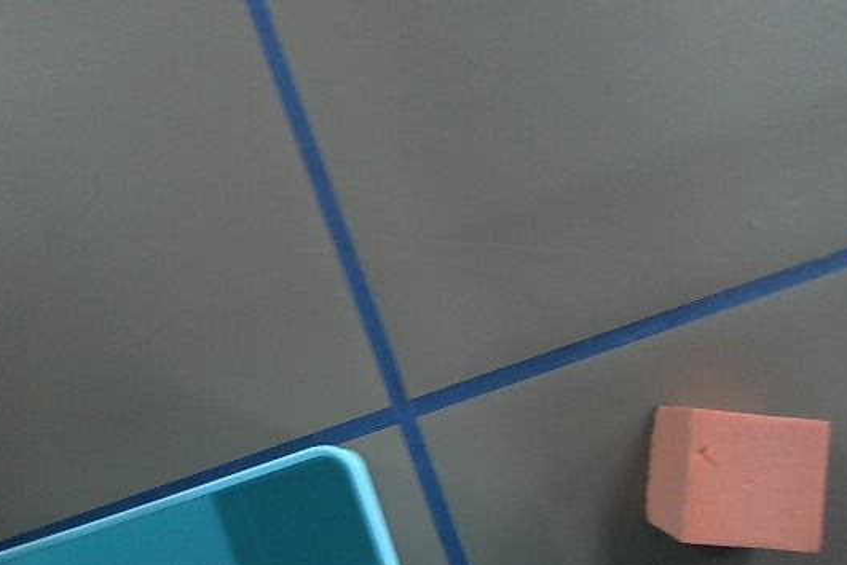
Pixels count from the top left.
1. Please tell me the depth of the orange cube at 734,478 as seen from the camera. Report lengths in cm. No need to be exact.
Estimated at 33 centimetres.
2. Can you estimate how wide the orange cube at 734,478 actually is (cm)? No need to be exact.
Probably around 8 centimetres.
